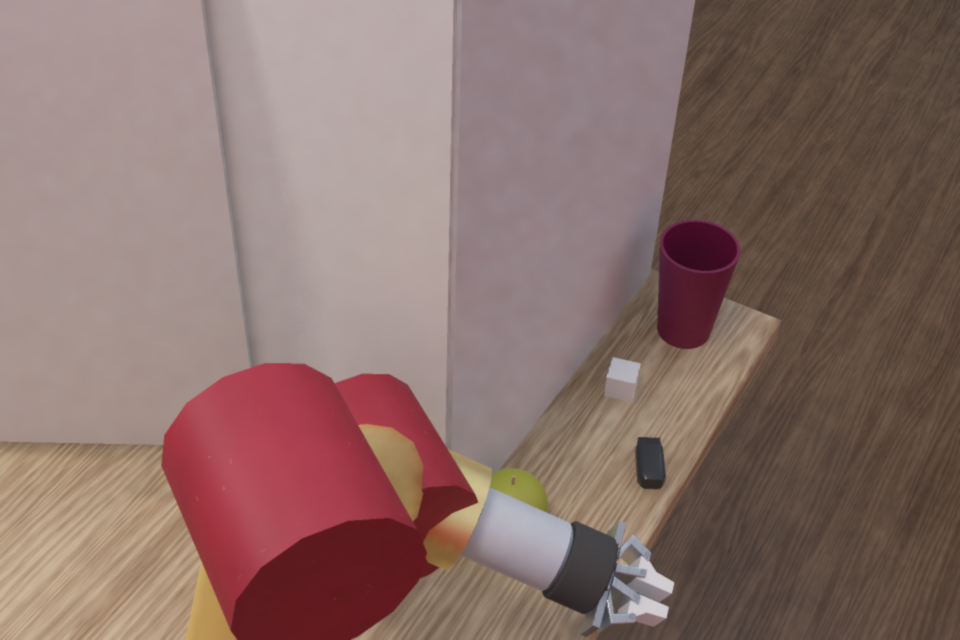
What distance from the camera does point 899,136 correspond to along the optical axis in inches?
123.77

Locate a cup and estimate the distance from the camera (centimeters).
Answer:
(690, 288), 125.9 centimeters

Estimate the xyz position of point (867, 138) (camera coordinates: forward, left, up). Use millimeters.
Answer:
(3134, -914, 428)

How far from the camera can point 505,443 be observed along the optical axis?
119.8 centimetres

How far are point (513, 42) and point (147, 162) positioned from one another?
11.78 inches

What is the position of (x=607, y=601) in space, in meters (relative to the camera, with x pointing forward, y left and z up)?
(0.962, -0.092, -0.204)

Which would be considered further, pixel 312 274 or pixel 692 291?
pixel 692 291

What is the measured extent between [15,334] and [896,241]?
2188 millimetres

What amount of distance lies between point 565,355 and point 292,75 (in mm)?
455

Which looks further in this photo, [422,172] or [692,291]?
[692,291]

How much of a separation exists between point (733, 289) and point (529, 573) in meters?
1.876

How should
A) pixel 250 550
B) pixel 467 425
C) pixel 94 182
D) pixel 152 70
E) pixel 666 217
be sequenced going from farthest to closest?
pixel 666 217 → pixel 467 425 → pixel 94 182 → pixel 152 70 → pixel 250 550

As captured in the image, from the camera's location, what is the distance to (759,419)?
8.195 feet

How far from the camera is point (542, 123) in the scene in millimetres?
973

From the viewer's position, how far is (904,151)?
3.103m

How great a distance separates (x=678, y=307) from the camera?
4.216 ft

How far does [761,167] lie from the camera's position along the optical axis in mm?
3043

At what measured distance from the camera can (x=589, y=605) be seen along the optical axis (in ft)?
3.149
